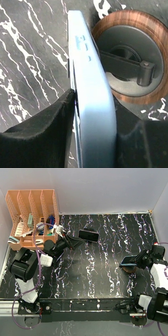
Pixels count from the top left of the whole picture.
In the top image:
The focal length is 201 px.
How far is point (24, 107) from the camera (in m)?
0.352
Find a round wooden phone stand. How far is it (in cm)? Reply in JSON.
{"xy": [166, 48], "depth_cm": 16.7}
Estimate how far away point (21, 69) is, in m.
0.309
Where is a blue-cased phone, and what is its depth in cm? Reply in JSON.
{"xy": [91, 95], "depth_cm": 8.3}
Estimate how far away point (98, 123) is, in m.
0.077
